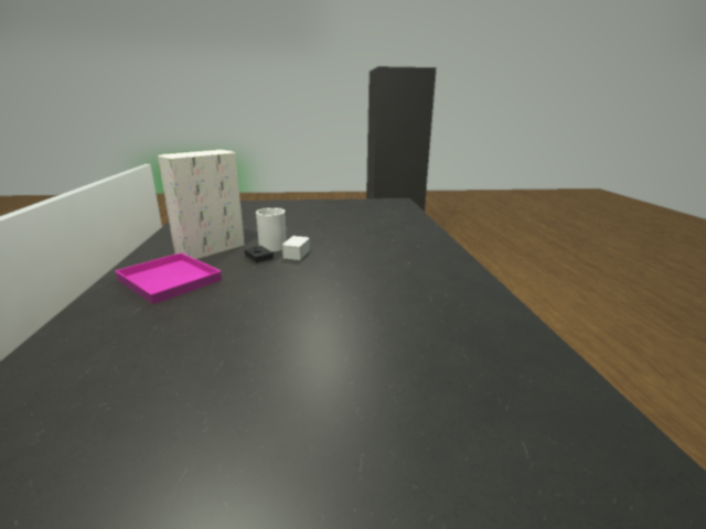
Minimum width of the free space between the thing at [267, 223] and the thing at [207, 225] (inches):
2 inches
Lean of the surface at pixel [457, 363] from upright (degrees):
90°
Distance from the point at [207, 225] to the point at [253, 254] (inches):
5 inches
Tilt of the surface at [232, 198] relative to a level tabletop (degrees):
90°
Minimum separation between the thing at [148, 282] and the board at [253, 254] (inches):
4 inches
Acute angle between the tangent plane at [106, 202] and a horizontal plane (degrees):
90°
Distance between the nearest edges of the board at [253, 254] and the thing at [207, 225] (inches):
3 inches
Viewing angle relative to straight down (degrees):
68°
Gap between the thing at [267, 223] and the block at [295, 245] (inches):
1 inch
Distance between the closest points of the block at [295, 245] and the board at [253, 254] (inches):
1 inch
